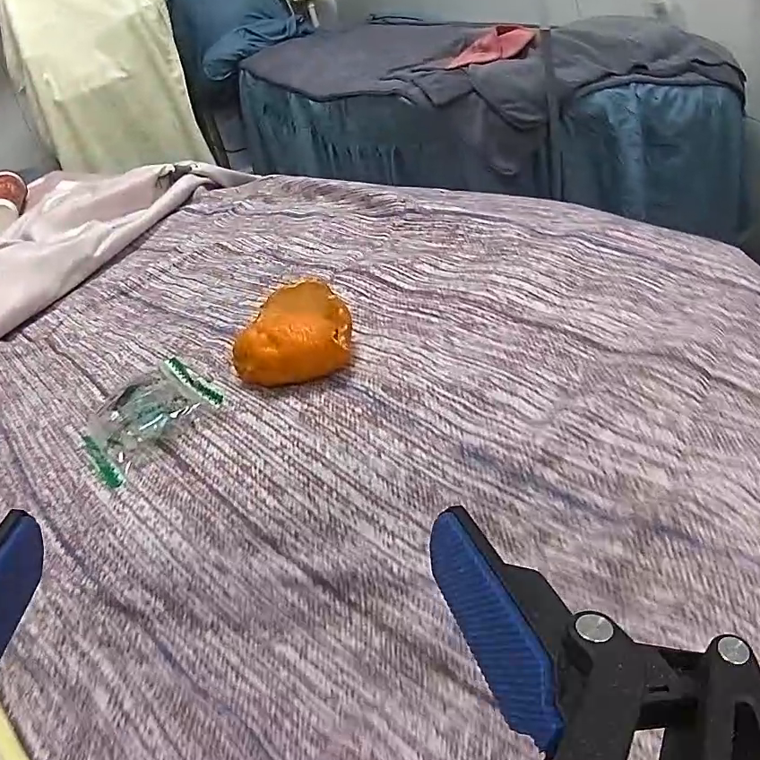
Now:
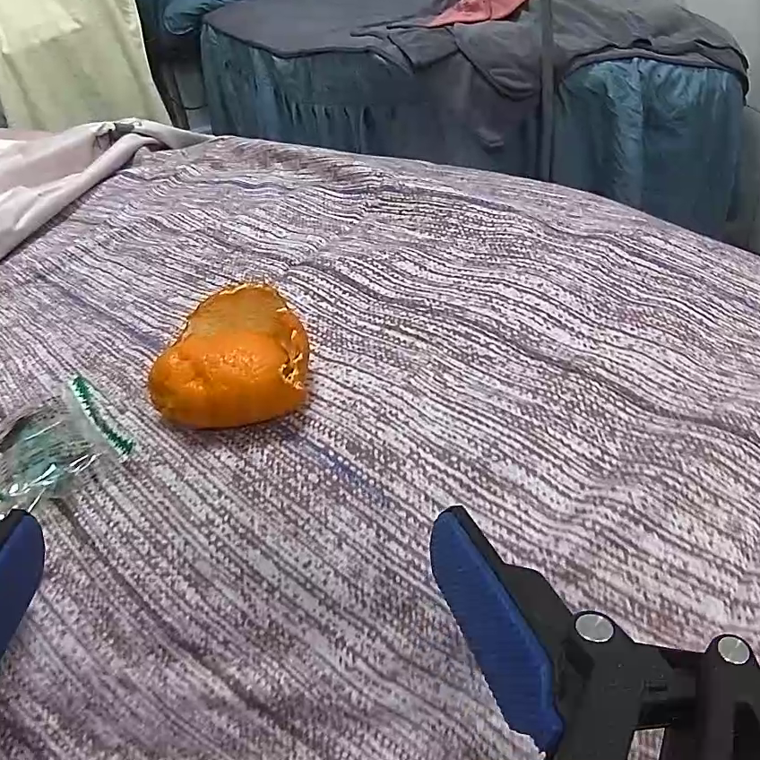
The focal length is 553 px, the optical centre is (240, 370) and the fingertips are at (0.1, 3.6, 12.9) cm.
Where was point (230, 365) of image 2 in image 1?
[295, 333]
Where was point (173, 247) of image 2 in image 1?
[239, 264]
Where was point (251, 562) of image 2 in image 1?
[315, 472]
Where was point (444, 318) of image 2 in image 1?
[451, 300]
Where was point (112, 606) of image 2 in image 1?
[209, 512]
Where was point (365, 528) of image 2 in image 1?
[397, 442]
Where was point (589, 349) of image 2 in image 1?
[559, 313]
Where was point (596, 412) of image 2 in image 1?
[563, 354]
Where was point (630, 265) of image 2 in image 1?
[595, 253]
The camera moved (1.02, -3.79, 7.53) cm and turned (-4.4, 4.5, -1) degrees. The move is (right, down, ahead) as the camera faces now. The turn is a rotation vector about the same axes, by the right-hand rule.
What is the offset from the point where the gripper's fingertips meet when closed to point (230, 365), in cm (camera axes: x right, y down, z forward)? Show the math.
Same point in image 1: (295, 333)
Lens distortion: small
With the camera's turn undone = (295, 333) rotated by (4.4, -4.5, 1) degrees = (253, 291)
Shift in y = 291 - 365 = -74 px
Pixels from centre = 291 - 370 = -79 px
Depth = (focal length · move down - pixels from centre · move ahead) / shift = (553 · (-3.79) - (-79) · 7.53) / (-74) = (-2095.87 - (-594.87)) / (-74) = -1501 / (-74) = 20.3 cm
Right of the camera = (x - centre x) · depth / focal length = (230 - 240) · 20.3 / 553 = -0.4 cm
Down from the camera = (y - centre y) · depth / focal length = (365 - 370) · 20.3 / 553 = -0.2 cm
From the fingertips = (right, down, depth) - fingertips = (-0.4, -0.2, 20.3) - (0.1, 3.6, 12.9) = (-0.5, -3.8, 7.4) cm
Would closing now pinch that exact spot? no
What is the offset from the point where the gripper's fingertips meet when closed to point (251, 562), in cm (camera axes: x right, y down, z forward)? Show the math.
Same point in image 1: (315, 472)
Lens distortion: small
With the camera's turn undone = (315, 472) rotated by (4.4, -4.5, 1) degrees = (269, 429)
Shift in y = 429 - 562 = -133 px
Pixels from centre = 429 - 370 = 59 px
Depth = (focal length · move down - pixels from centre · move ahead) / shift = (553 · (-3.79) - 59 · 7.53) / (-133) = (-2095.87 - 444.27) / (-133) = -2540.14 / (-133) = 19.1 cm
Right of the camera ≈ 0.4 cm
Down from the camera ≈ 6.9 cm
From the fingertips = (right, down, depth) - fingertips = (0.4, 6.9, 19.1) - (0.1, 3.6, 12.9) = (0.3, 3.3, 6.2) cm
Would closing now pinch that exact spot? no
